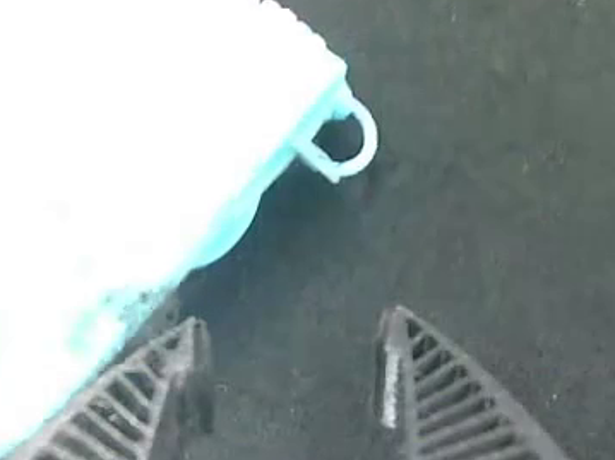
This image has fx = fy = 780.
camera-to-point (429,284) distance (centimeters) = 21.0
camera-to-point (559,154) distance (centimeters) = 23.2
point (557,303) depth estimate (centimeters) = 21.5
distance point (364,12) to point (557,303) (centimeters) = 10.3
